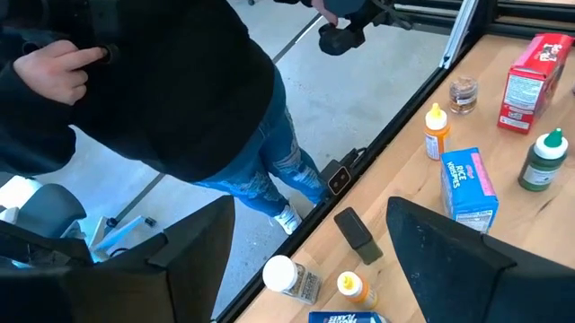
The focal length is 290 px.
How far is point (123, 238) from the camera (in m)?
1.95
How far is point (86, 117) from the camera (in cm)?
46.4
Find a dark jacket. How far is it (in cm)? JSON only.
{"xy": [172, 107], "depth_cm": 50.5}
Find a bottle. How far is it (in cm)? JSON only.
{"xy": [548, 151], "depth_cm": 33.3}
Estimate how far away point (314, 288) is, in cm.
42.9
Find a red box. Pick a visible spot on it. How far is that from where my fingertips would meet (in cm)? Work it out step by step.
Where the fingertips would meet: pixel (314, 209), depth: about 10.9 cm
Red box: pixel (535, 71), depth: about 35.9 cm
Forward = object depth - fingertip depth = 35.9 - 10.9 = 25.0 cm
Right of the fingertips: about 30.0 cm
Down from the fingertips: about -12.9 cm
Distance = sqrt(forward^2 + right^2 + down^2) = sqrt(25.0^2 + 30.0^2 + (-12.9)^2) = 41.1 cm
